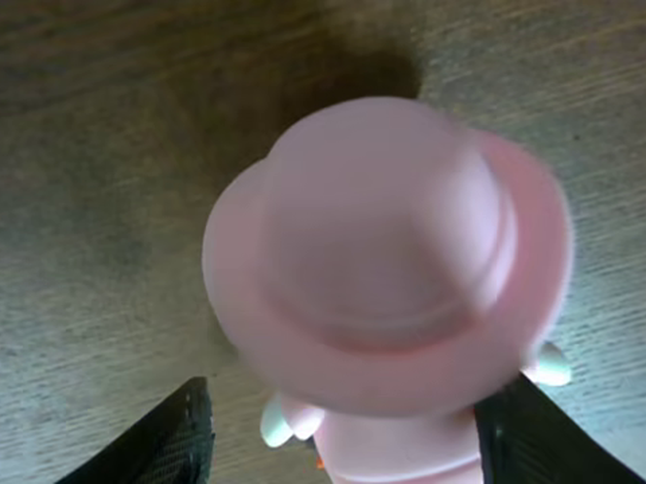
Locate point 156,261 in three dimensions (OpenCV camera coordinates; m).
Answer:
(-0.045, 0.005, 0.117)

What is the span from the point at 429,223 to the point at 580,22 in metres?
0.07

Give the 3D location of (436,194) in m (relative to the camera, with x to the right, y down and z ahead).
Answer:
(0.020, -0.008, 0.077)

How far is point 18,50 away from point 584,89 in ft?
0.43

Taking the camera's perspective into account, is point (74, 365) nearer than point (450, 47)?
No

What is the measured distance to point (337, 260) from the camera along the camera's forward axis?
0.262 feet

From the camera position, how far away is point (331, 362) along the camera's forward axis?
80 millimetres

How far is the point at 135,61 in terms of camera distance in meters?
0.10

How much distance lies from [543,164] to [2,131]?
0.13 metres

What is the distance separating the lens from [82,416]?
0.14 meters

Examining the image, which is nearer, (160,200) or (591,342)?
(160,200)

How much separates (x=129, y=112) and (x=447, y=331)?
8.5 centimetres

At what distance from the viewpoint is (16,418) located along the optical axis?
13.5cm

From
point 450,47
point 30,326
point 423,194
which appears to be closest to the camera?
point 423,194

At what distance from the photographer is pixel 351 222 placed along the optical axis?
3.12 inches

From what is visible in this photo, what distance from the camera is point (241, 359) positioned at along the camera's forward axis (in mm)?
132

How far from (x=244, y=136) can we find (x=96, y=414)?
0.10m

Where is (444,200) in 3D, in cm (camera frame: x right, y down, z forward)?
(2.1, -0.7, 7.7)

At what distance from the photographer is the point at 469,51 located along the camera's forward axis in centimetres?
10.2

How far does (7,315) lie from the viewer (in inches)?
4.73

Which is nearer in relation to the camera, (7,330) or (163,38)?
(163,38)

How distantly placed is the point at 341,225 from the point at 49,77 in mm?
75

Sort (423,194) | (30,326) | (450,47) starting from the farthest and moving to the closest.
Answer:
1. (30,326)
2. (450,47)
3. (423,194)
